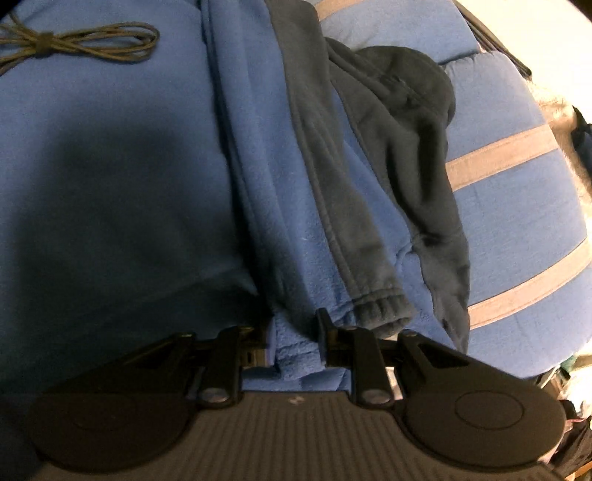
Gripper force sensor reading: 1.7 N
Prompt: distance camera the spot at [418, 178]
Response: 13.6 inches

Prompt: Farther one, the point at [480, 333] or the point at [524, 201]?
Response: the point at [480, 333]

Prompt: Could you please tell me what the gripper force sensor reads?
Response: The gripper force sensor reads 1.7 N.

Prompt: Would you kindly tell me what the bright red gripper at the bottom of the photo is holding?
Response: The gripper is actually black, not bright red, and it has blue fabric between its fingers.

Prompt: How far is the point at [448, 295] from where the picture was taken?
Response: 14.1 inches

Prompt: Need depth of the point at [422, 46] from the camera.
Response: 14.2 inches

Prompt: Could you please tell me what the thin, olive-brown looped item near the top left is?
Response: It looks like a bundled cord or lace, gathered together around its middle.

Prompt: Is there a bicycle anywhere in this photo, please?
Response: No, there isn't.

